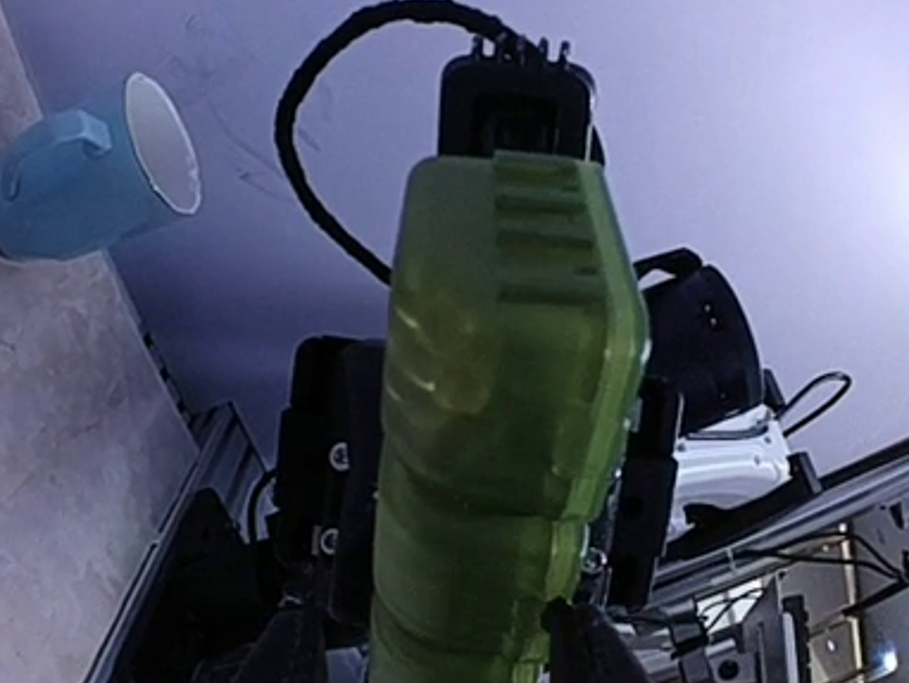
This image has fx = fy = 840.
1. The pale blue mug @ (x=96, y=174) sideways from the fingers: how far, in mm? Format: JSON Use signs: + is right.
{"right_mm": -165}
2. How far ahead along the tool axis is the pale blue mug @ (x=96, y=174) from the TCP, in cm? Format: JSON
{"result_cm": 30.6}
